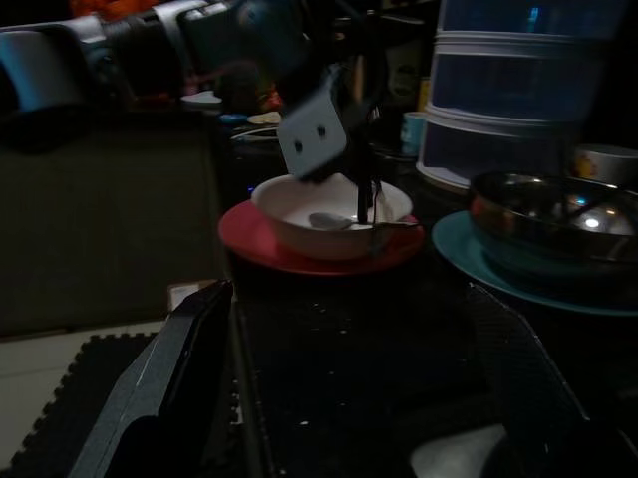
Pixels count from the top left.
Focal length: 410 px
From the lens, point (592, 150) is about 21in away.
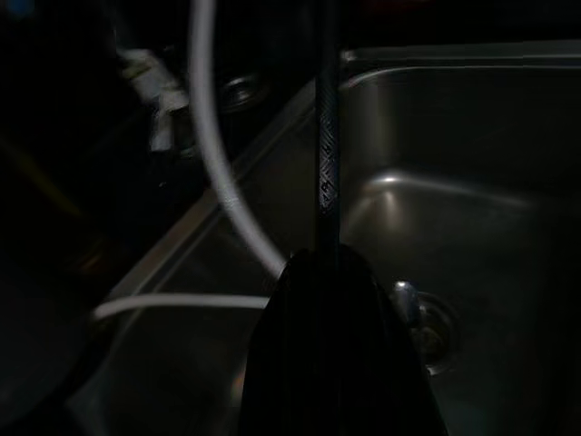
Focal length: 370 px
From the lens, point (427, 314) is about 17in away.
